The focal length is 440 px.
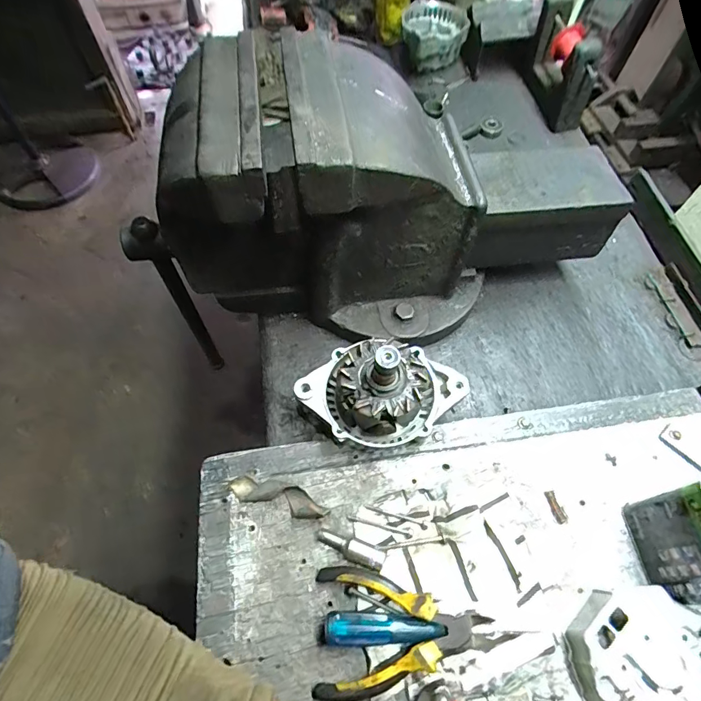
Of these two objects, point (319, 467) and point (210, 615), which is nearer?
point (210, 615)

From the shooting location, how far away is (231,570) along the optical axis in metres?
0.418

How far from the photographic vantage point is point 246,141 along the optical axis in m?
0.345

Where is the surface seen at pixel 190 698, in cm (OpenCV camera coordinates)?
(-9.4, 20.6, 26.0)

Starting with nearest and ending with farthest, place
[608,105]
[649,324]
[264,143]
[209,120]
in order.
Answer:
1. [209,120]
2. [649,324]
3. [264,143]
4. [608,105]

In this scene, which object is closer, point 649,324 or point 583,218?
point 583,218

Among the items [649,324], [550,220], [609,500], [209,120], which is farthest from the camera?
[649,324]

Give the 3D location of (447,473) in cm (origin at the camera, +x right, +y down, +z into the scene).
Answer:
(10.2, 13.0, 46.5)

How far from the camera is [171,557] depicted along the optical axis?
114.7 centimetres

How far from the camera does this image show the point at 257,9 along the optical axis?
1.044 m

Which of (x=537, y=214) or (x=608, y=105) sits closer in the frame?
(x=537, y=214)

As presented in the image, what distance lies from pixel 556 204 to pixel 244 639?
0.537m

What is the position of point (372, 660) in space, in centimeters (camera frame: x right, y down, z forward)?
(1.9, 26.8, 38.1)

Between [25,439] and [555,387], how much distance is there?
1.541m

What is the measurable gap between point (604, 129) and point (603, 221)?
0.688 m

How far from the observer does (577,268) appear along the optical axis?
0.648 m

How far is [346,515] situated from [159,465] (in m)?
1.097

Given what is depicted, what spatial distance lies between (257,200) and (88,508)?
125.3cm

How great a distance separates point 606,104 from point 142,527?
157.8 cm

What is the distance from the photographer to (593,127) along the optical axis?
1.020m

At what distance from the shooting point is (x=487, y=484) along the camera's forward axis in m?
0.459

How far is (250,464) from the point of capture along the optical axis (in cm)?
47.1

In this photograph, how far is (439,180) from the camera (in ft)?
1.297
